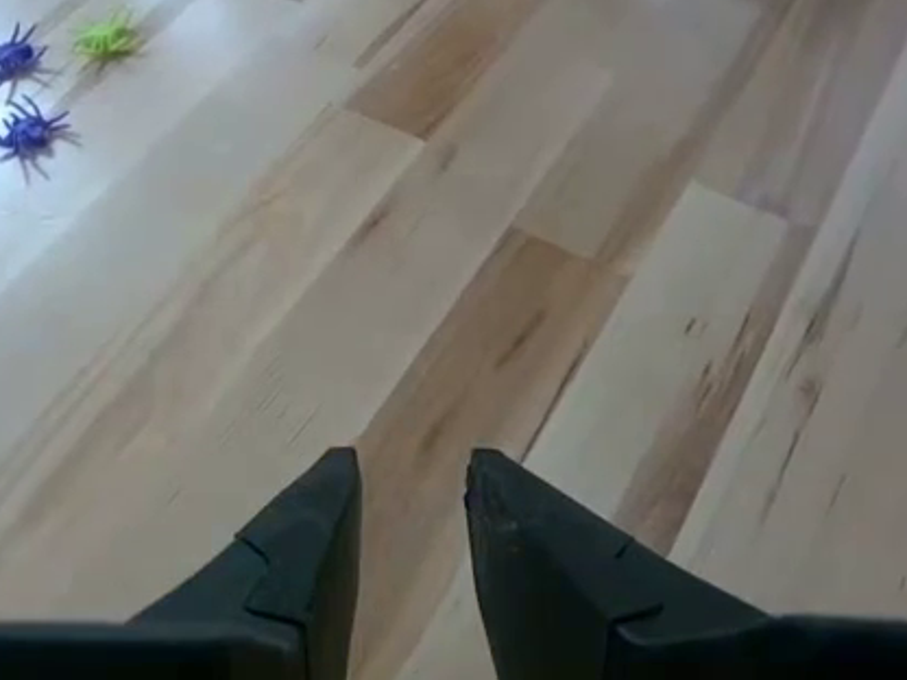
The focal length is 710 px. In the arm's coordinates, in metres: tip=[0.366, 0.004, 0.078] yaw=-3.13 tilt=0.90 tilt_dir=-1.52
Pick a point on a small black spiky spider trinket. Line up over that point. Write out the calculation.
Small black spiky spider trinket: at (9, 62)
Spot straight below the gripper: (413, 610)
Offset right in the image ≈ -0.162 m
Offset up in the image ≈ 0.225 m
Image right, in the arm's axes = (cos(yaw), sin(yaw)) = (cos(-3.13), sin(-3.13)) = (-1.000, -0.012)
Image up, in the arm's axes = (-sin(yaw), cos(yaw)) = (0.012, -1.000)
Move = offset right · image right + offset up · image up = -0.162 · (-1.000, -0.012) + 0.225 · (0.012, -1.000) = (0.165, -0.223) m
Goal = tip + move = (0.366, 0.004) + (0.165, -0.223) = (0.531, -0.219) m
Distance to move = √(0.165² + (-0.223)²) = 0.277 m
Lined up already (within 0.02 m)? 0.277 ≥ 0.02, so no
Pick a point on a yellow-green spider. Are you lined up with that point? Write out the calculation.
Yellow-green spider: at (105, 42)
Spot straight below the gripper: (413, 610)
Offset right in the image ≈ -0.122 m
Offset up in the image ≈ 0.234 m
Image right, in the arm's axes = (cos(yaw), sin(yaw)) = (cos(-3.13), sin(-3.13)) = (-1.000, -0.012)
Image up, in the arm's axes = (-sin(yaw), cos(yaw)) = (0.012, -1.000)
Move = offset right · image right + offset up · image up = -0.122 · (-1.000, -0.012) + 0.234 · (0.012, -1.000) = (0.125, -0.233) m
Goal = tip + move = (0.366, 0.004) + (0.125, -0.233) = (0.491, -0.229) m
Distance to move = √(0.125² + (-0.233)²) = 0.264 m
Lined up (within 0.02 m)? 0.264 ≥ 0.02, so no
